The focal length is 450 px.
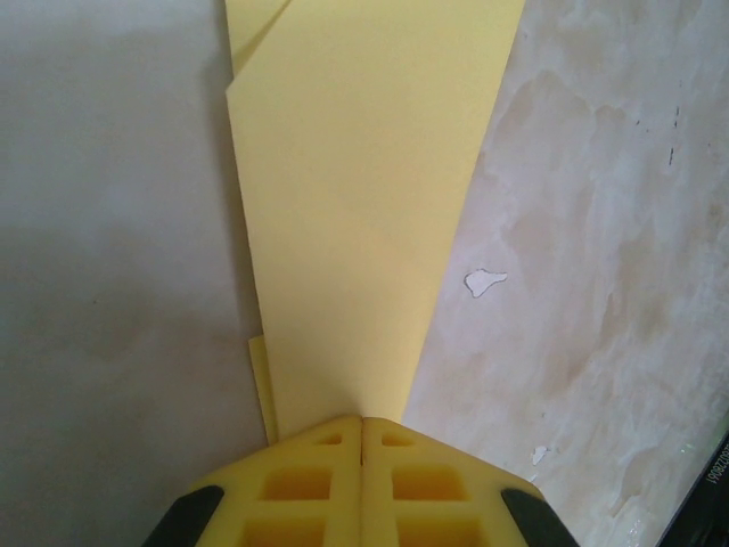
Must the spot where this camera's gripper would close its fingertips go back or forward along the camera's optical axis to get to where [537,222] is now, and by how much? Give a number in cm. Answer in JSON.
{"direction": "forward", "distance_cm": 2.7}

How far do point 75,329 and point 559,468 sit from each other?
159mm

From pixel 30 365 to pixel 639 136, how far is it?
0.174 meters

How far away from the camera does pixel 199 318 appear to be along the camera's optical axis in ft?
0.230

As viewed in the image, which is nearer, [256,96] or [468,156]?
[256,96]

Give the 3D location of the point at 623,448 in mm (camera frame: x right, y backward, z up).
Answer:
(115, -191, -74)

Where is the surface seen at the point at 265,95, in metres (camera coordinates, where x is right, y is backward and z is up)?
(-0.013, -0.065, 0.027)

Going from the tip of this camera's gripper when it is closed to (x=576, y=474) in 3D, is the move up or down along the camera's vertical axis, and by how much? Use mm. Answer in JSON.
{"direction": "down", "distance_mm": 40}

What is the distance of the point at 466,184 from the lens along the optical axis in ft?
0.313

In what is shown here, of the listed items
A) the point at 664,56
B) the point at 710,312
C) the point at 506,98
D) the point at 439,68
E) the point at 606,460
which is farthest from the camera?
the point at 710,312

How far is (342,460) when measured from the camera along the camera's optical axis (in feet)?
0.237

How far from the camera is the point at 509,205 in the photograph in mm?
112

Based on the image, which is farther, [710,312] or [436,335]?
[710,312]

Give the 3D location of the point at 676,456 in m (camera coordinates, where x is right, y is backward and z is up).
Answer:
(0.173, -0.241, -0.097)

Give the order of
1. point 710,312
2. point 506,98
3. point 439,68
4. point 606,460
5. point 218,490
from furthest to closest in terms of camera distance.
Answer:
1. point 710,312
2. point 606,460
3. point 506,98
4. point 439,68
5. point 218,490

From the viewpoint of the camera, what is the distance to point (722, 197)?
0.691 ft

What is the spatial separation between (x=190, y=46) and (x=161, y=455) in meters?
0.062

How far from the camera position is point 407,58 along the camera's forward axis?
7.9cm

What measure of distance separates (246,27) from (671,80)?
6.27 inches

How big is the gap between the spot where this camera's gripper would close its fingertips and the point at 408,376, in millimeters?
17

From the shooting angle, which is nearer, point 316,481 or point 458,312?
point 316,481

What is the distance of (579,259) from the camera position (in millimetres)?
139

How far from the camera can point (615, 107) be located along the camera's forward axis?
0.135 metres

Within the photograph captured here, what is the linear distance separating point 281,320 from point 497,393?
0.248ft

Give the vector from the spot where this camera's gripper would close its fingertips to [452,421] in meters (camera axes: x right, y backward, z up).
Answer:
(0.024, -0.021, -0.003)

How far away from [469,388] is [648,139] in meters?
0.110

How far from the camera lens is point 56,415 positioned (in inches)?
2.39
